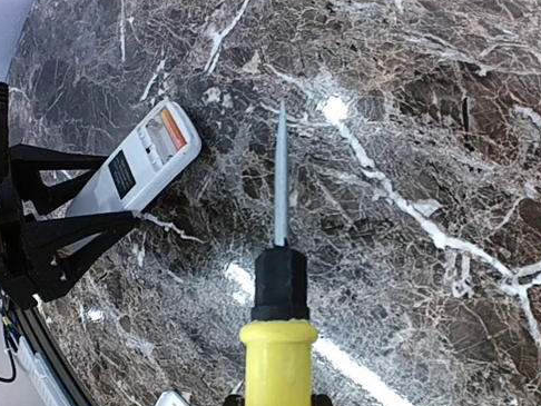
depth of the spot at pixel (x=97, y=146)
It's 32.7 cm away.
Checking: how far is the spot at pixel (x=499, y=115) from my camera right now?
Looks like 15.5 cm.
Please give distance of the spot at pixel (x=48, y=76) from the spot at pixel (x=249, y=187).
Best guess: 35.1 cm.
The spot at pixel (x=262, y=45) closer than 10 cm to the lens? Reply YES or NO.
NO
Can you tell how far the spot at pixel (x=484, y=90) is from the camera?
I'd estimate 15.8 cm.
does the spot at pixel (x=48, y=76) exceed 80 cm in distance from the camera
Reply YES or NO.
NO
